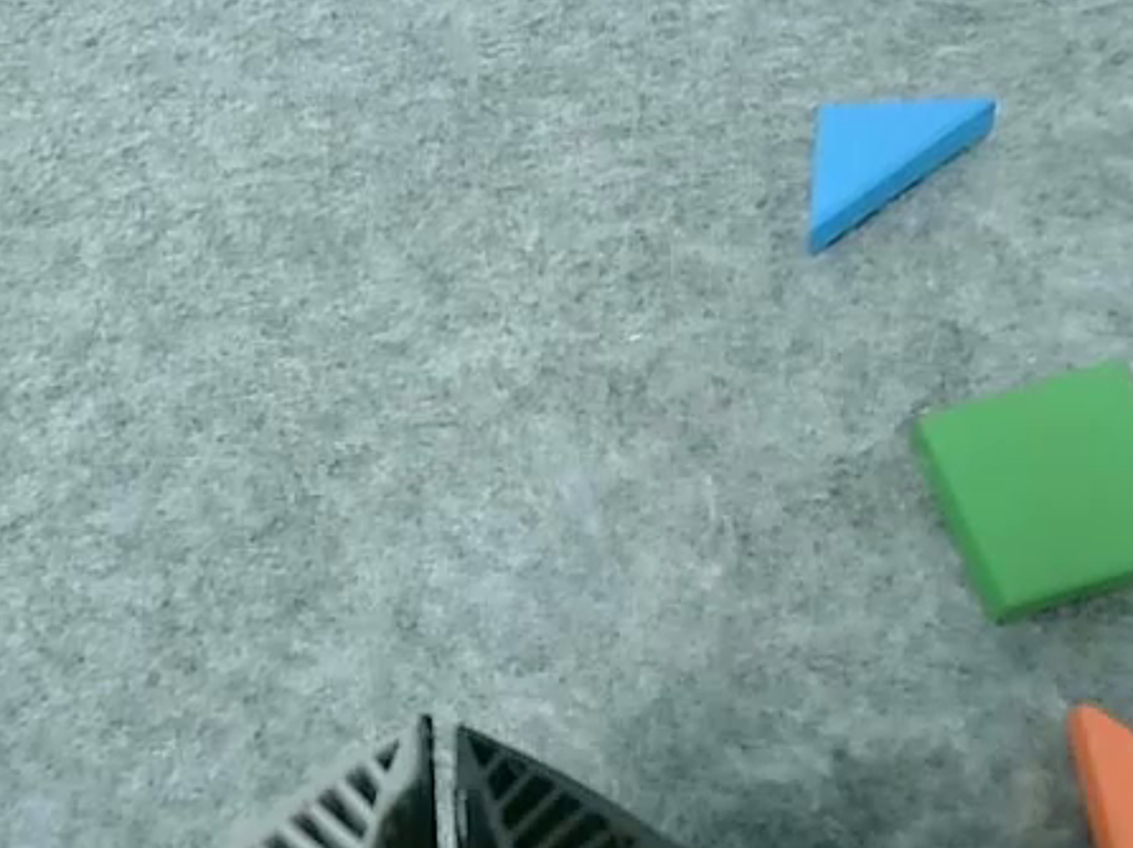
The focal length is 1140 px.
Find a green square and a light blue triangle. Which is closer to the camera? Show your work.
Green square: pixel (1063, 486), depth ~ 18.3 cm
Light blue triangle: pixel (877, 151), depth ~ 22.7 cm
Depths: 18.3 < 22.7
Closer: green square
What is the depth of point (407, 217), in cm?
25.5
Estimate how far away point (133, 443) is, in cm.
23.7
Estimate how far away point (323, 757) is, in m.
0.195
